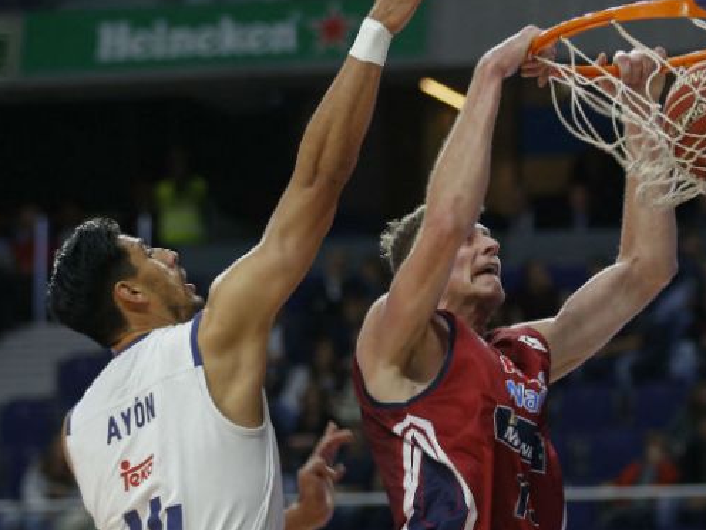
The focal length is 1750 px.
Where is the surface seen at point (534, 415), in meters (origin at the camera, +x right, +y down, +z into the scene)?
(0.45, 0.37, 4.33)

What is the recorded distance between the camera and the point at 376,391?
422cm

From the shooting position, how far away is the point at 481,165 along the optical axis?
13.7 feet

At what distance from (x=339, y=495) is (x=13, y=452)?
359 centimetres

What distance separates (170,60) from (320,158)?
12.0 meters

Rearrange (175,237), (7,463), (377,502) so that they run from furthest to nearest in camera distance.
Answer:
1. (175,237)
2. (7,463)
3. (377,502)

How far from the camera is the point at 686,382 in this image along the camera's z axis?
40.9ft

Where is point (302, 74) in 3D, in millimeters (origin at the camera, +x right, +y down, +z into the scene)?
(-454, -1707, 15706)

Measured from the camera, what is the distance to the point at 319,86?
651 inches

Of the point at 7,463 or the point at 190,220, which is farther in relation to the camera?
the point at 190,220

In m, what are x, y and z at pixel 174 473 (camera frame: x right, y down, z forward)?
(-0.41, 0.48, 4.08)

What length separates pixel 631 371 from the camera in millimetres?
12867

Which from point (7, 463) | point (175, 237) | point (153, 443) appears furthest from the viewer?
point (175, 237)

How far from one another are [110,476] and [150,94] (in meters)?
13.5

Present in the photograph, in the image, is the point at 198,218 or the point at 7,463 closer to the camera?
the point at 7,463

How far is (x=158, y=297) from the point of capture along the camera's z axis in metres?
4.40

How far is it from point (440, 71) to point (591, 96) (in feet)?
36.4

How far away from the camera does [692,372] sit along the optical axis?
1255cm

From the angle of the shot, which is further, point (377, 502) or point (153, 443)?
point (377, 502)

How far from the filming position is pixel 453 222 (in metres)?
4.08

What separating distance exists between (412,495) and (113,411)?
2.46 feet

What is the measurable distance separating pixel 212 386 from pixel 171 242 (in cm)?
1267

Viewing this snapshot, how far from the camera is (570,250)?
15424 mm
